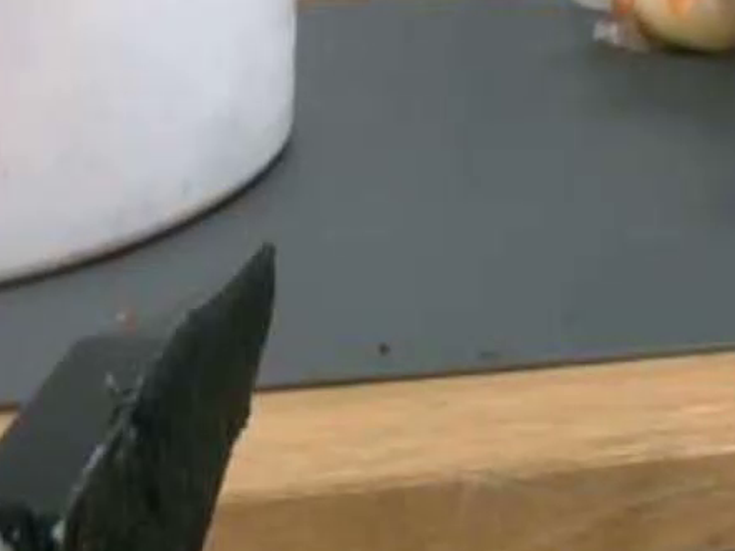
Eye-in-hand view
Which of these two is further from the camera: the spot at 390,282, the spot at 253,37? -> The spot at 253,37.
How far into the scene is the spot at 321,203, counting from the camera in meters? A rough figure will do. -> ~0.29 m.
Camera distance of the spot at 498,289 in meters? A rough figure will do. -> ~0.23 m.
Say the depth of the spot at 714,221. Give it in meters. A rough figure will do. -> ~0.25 m.
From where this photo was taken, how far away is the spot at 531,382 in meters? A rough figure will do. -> ~0.20 m.
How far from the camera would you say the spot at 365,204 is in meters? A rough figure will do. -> ~0.28 m.
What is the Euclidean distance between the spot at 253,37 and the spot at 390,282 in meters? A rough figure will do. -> ~0.08 m.
